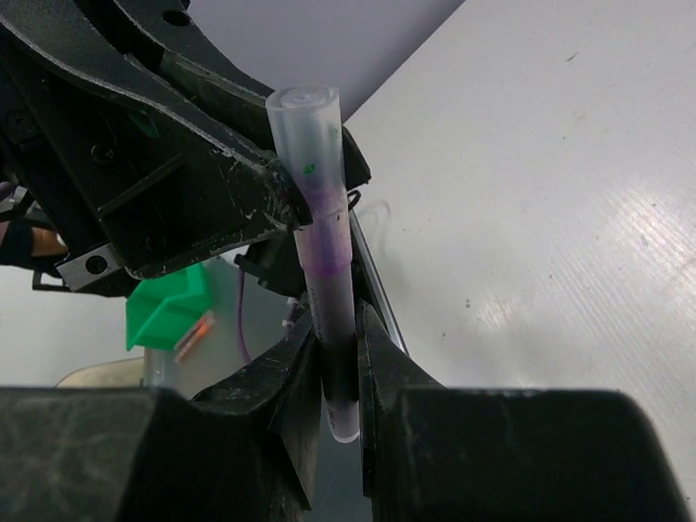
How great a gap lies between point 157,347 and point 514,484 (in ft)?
2.78

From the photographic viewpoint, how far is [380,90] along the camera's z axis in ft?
2.18

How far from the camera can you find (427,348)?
451 mm

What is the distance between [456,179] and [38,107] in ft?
1.43

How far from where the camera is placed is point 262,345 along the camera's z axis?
0.64 metres

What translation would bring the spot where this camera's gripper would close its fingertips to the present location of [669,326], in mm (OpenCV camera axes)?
(238, 32, 165)

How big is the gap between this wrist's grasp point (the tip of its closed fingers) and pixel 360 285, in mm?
379

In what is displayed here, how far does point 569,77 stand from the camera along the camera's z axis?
1.453ft

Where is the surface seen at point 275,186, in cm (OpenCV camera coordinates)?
(-1.5, -1.3, 8.0)

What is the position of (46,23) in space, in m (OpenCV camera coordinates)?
(-0.081, -0.061, 0.110)

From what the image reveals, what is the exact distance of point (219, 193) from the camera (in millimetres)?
95

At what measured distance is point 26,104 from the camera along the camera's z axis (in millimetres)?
122

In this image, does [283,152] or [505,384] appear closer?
[283,152]

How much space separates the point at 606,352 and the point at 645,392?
37 mm

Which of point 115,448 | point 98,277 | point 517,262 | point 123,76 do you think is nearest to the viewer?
point 115,448

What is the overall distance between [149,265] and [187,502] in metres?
0.11

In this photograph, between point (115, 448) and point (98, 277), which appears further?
point (98, 277)

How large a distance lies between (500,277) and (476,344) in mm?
69

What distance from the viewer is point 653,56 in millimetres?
390

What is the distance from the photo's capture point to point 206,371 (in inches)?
28.77

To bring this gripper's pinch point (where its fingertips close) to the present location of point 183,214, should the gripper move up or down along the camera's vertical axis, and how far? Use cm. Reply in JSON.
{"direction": "up", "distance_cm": 3.1}

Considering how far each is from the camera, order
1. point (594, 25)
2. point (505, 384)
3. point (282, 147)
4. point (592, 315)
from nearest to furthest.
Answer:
point (282, 147)
point (592, 315)
point (505, 384)
point (594, 25)

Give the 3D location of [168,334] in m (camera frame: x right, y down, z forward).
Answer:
(-0.336, 0.136, 0.760)

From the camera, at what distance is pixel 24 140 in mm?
127

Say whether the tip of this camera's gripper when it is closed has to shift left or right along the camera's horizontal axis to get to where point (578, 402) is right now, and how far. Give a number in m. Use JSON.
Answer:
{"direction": "right", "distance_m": 0.023}

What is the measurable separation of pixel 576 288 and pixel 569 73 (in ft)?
0.77
